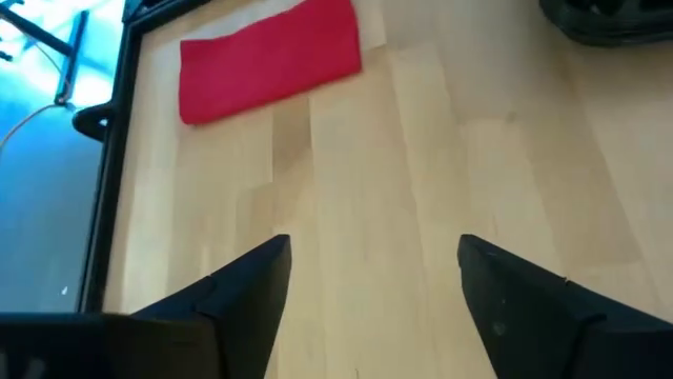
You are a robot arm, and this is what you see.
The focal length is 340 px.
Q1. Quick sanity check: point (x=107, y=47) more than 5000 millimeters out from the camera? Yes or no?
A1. no

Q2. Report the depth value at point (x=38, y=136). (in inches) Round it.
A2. About 90 inches from the camera.

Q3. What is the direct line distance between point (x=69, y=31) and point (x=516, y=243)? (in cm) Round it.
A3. Looks like 334 centimeters.

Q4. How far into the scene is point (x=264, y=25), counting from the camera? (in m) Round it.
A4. Around 0.42 meters.

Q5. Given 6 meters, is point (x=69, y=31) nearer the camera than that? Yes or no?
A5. yes

